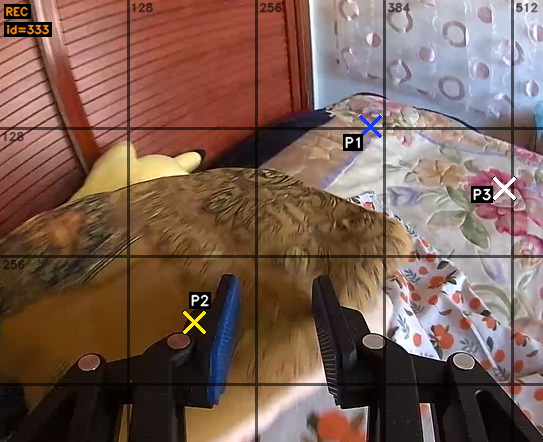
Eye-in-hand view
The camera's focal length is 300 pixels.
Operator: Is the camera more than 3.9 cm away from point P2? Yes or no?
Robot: Yes
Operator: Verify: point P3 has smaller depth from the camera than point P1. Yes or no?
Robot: Yes
